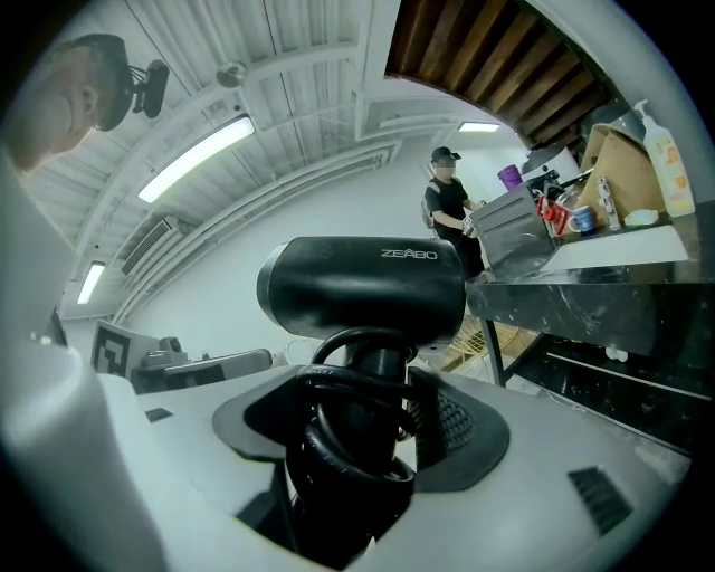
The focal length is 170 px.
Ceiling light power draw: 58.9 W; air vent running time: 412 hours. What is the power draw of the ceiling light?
The ceiling light's power draw is 58.9 W.
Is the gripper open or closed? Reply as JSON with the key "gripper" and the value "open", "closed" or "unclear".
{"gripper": "unclear"}
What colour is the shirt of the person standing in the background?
Black.
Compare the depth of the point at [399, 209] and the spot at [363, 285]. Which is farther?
the point at [399, 209]
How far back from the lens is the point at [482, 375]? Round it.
1.1 m
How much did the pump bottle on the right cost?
Can't tell from the photo.
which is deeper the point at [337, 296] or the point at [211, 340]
the point at [211, 340]
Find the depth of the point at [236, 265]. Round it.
2.1 m
